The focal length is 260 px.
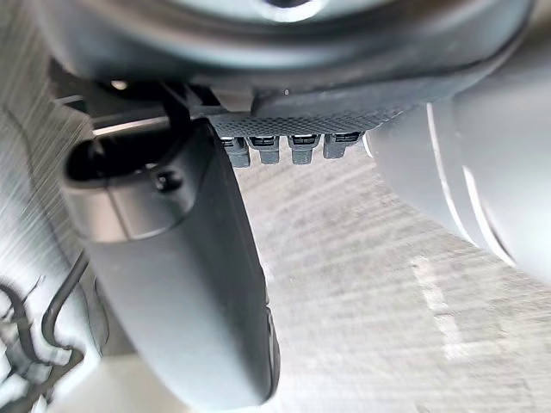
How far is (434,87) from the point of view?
0.06 meters

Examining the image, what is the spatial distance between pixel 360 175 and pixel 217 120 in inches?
22.37

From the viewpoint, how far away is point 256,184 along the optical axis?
2.370 ft

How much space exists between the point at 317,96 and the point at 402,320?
2.519ft

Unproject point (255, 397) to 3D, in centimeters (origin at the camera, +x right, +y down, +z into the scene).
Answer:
(-0.7, 5.2, 7.2)

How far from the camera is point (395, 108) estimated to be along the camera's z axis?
0.219 feet

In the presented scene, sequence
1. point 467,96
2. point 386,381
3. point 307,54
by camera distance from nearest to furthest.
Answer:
point 307,54, point 467,96, point 386,381

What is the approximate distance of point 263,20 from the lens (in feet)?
0.14

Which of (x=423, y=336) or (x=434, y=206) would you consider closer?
(x=434, y=206)

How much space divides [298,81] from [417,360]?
86.4 centimetres

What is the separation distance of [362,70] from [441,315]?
0.75 metres

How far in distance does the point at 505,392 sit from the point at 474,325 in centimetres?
21.4

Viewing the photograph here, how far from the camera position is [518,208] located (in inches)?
2.75

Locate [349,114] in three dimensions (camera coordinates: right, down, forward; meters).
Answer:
(0.020, -0.027, 0.074)

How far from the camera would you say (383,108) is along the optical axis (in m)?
0.07

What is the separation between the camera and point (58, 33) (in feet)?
0.13

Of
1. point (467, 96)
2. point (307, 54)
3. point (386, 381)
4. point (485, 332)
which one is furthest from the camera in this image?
point (386, 381)

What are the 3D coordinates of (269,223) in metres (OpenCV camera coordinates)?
(-0.031, 0.041, 0.750)

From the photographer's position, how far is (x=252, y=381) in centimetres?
6.8

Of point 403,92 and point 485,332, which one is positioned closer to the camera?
point 403,92

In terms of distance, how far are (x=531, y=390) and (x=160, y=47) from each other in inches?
37.84

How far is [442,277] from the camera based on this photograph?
23.74 inches

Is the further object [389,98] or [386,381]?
[386,381]
